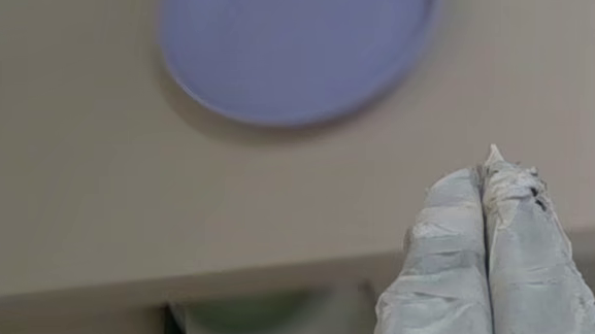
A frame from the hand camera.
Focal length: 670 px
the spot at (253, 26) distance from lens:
49.2 centimeters
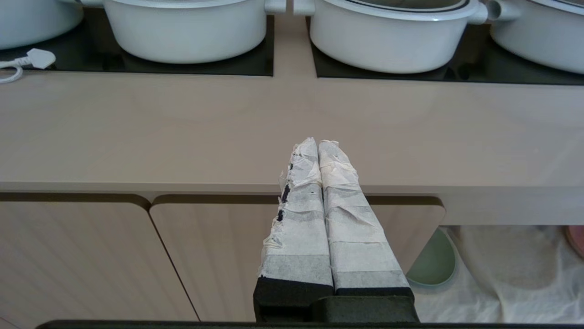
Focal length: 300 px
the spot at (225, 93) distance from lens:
50.5 centimeters
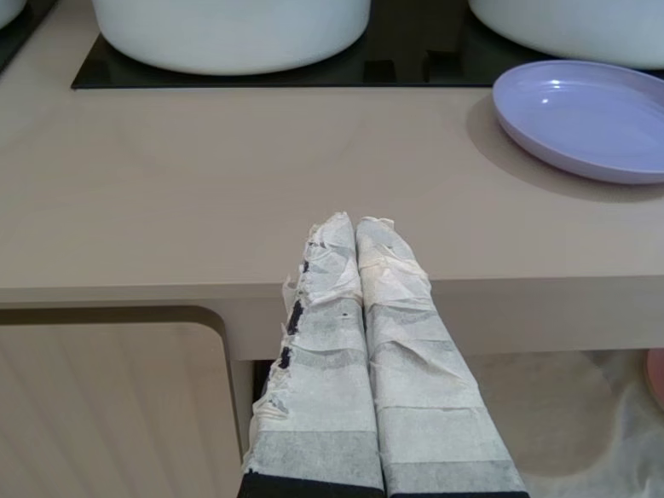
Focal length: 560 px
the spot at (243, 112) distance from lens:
52.6 centimeters
